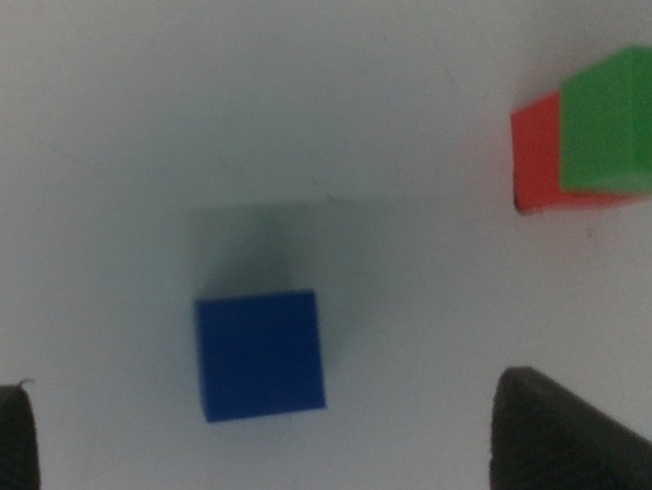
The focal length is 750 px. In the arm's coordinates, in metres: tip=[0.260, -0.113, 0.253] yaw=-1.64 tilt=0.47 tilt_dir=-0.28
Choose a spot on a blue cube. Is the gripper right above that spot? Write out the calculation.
Blue cube: pixel (262, 352)
Where the gripper would land: (215, 348)
Offset right in the picture ~ 0.019 m
Offset up in the picture ~ -0.003 m
Picture right, in the arm's axes = (cos(yaw), sin(yaw)) = (cos(-1.64), sin(-1.64)) = (-0.069, -0.998)
Picture up, in the arm's axes = (-sin(yaw), cos(yaw)) = (0.998, -0.069)
Move = offset right * picture right + offset up * picture up = 0.019 * (-0.069, -0.998) + (-0.003) * (0.998, -0.069) = (-0.004, -0.019) m
New position = tip + move = (0.260, -0.113) + (-0.004, -0.019) = (0.256, -0.132) m
Distance to move = sqrt((-0.004)**2 + (-0.019)**2) = 0.019 m
Lined up (within 0.02 m)? 0.019 < 0.02, so yes
